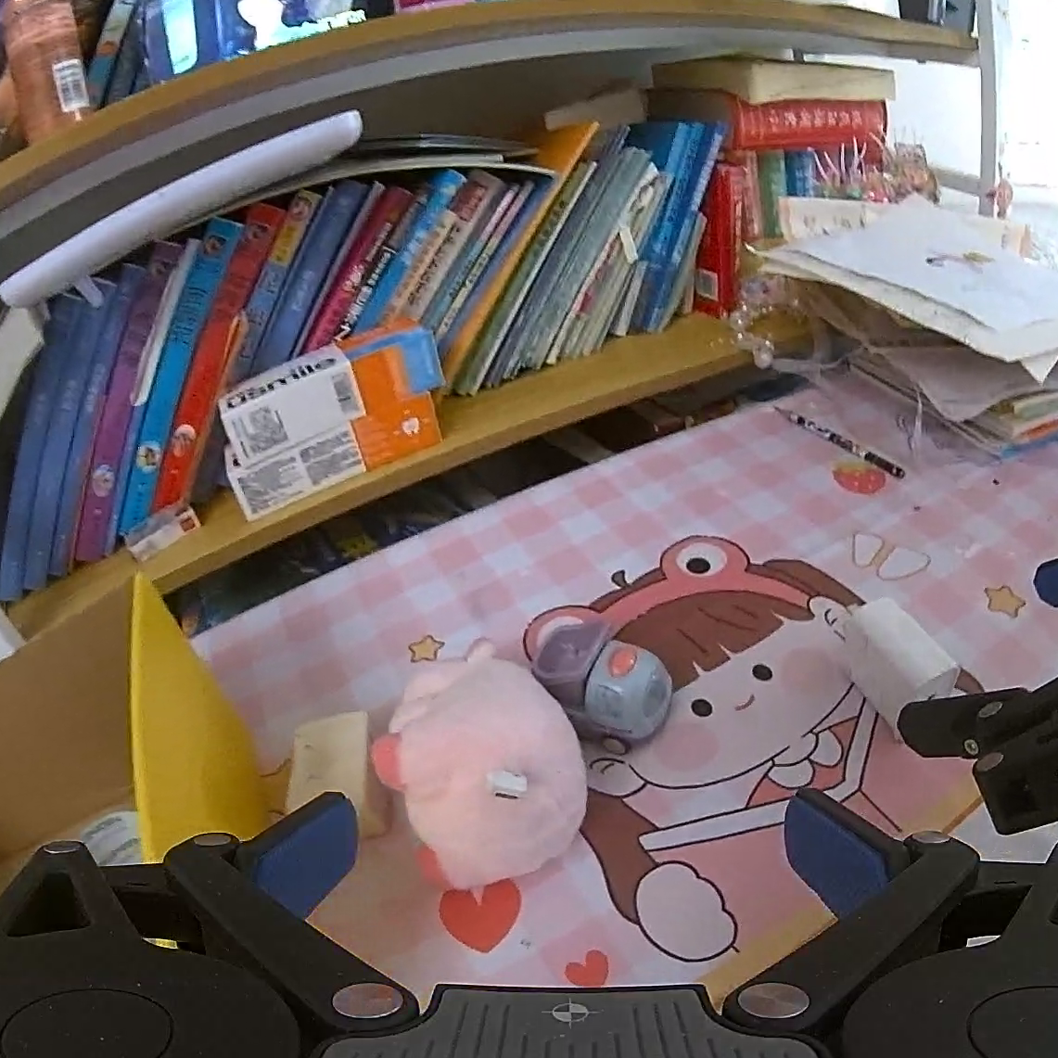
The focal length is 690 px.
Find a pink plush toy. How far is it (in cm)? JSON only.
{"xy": [480, 754], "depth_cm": 23.3}
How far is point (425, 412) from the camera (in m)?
0.449
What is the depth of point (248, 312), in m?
0.401
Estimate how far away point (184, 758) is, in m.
0.230
